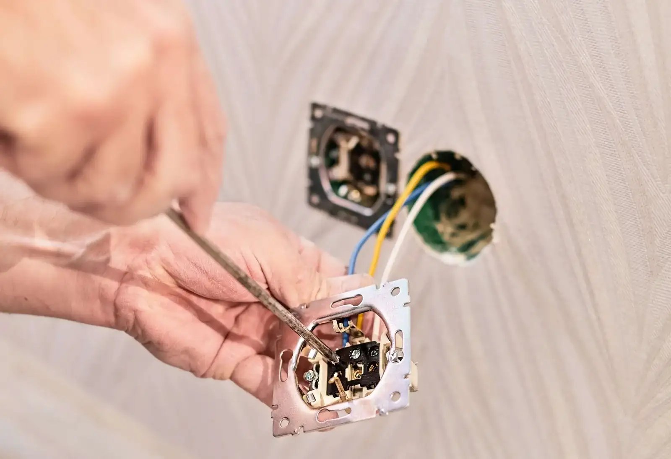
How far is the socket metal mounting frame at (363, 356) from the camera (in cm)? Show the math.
Endpoints: (406, 279), (275, 436)
Actual span: about 15.6 cm
Span in pixels = sqrt((406 - 275)^2 + (436 - 279)^2) = 204 px
Focal length: about 630 px
Depth = focal length * actual span / span in pixels = 630 * 15.6 / 204 = 48.2 cm
